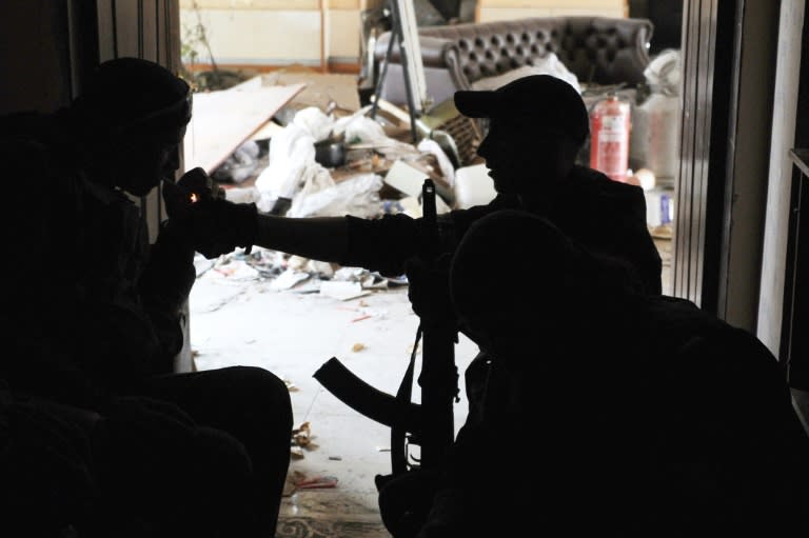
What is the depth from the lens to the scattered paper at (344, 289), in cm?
678.9
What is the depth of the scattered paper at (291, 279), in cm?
703.1
